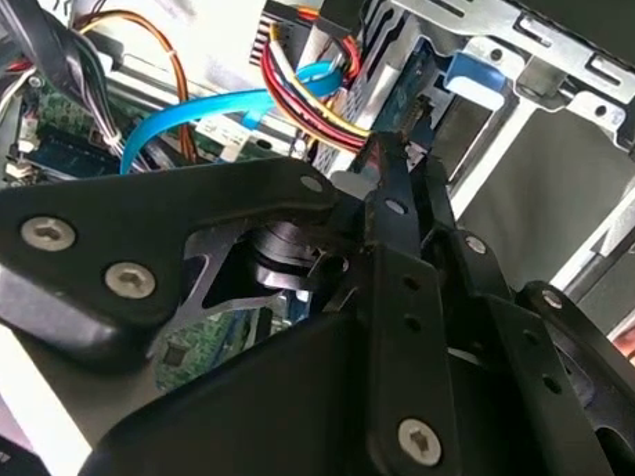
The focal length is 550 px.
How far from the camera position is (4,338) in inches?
2.75

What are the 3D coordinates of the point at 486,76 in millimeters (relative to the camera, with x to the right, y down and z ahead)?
(45, -43, 142)

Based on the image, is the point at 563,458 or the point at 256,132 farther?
the point at 256,132

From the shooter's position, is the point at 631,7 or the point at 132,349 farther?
the point at 631,7

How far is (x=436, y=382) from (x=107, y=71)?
0.942ft

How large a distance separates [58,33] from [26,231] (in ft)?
0.489

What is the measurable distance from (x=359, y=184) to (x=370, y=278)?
0.155 feet

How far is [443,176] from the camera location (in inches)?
5.90

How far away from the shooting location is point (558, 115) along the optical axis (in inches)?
9.54

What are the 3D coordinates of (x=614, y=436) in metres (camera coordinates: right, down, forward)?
(0.054, 0.036, 0.097)

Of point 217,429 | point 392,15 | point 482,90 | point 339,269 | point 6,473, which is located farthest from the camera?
point 6,473

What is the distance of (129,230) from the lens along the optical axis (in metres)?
0.080

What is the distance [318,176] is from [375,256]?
0.105 feet

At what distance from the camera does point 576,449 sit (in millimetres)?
72

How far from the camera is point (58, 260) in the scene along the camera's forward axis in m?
0.071

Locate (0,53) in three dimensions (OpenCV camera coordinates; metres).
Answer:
(-0.146, -0.085, 0.258)

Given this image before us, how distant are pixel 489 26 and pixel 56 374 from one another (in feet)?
0.374

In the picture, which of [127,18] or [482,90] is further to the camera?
[127,18]

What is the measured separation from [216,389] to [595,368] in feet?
0.243

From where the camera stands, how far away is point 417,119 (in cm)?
15.7

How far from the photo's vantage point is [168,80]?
31.1 centimetres

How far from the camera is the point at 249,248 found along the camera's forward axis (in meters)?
0.110

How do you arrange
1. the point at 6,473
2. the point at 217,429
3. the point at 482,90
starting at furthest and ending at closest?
the point at 6,473 > the point at 482,90 > the point at 217,429
